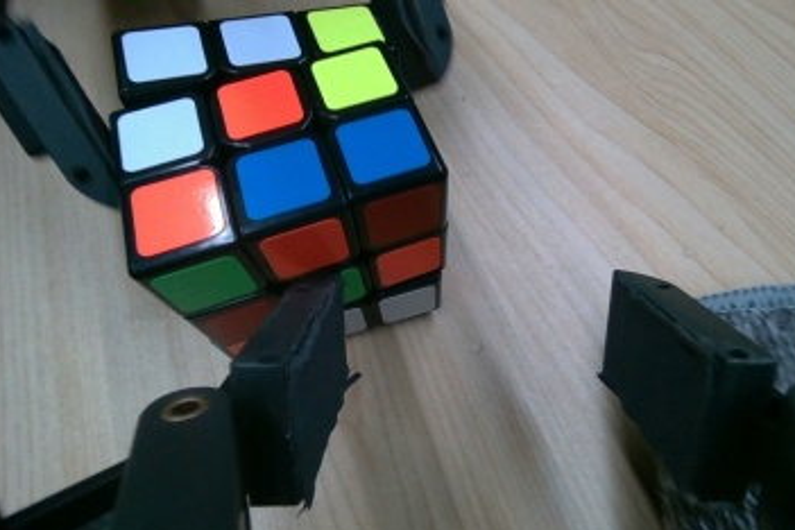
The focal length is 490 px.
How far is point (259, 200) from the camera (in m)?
0.072
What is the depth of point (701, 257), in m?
0.153
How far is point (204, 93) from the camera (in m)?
0.084
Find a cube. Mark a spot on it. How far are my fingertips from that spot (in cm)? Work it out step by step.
Where the fingertips would meet: pixel (473, 300), depth ≈ 11.2 cm
Cube: pixel (277, 171), depth ≈ 7.4 cm
Ahead = object depth − fingertip depth = 7.4 − 11.2 = -3.8 cm
Right of the fingertips ≈ -3.3 cm
Down from the fingertips ≈ -2.2 cm
Total distance = √(ahead² + right² + down²) = √((-3.8)² + (-3.3)² + (-2.2)²) = 5.5 cm
